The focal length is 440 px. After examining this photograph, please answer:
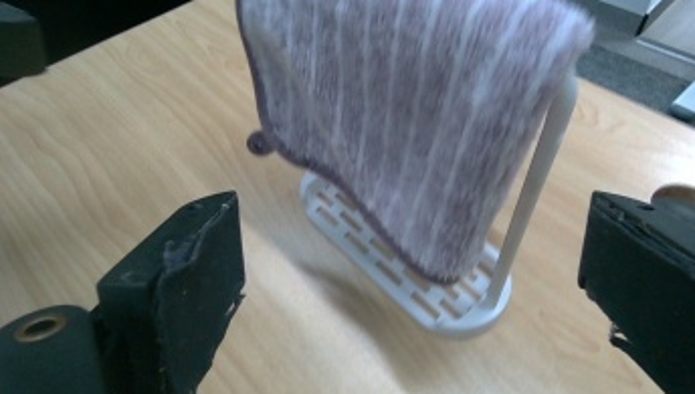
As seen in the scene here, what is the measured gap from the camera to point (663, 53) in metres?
1.324

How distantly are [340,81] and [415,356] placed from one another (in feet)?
0.538

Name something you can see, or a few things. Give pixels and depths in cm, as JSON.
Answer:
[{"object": "small round beige knob", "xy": [691, 209], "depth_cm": 29.2}, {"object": "cloth", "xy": [411, 89], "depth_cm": 15.5}]

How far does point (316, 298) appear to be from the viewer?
11.17 inches

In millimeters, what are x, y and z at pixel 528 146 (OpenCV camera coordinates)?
(58, -16, 138)

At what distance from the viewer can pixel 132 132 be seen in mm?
403

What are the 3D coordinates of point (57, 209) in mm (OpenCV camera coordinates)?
(-227, 9, 357)

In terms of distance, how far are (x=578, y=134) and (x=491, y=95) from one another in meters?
0.258

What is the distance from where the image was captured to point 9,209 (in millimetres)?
363

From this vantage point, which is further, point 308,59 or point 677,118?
point 677,118

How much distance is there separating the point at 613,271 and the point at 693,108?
55.24 inches

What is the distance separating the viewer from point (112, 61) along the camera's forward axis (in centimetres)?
47.6

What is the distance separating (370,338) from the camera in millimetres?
264

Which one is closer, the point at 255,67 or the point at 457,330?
the point at 255,67

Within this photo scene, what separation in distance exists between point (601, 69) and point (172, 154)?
136.7 centimetres

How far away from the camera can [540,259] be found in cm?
28.3

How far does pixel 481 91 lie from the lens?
13.4 centimetres

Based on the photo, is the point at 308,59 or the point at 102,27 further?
the point at 102,27
